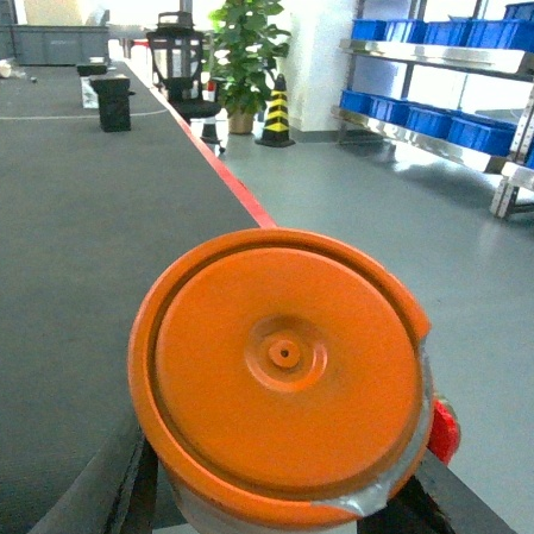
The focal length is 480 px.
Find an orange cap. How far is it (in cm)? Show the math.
Position in the image: (275, 369)
Edge pixels: (141, 305), (410, 440)
Size in pixels = sqrt((410 - 141)^2 + (440 - 305)^2) = 301 px
Physical size: about 4.2 cm
Depth = focal length * physical size / size in pixels = 480 * 4.2 / 301 = 6.7 cm
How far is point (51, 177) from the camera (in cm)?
96.3
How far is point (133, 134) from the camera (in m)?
1.29
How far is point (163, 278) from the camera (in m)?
0.07
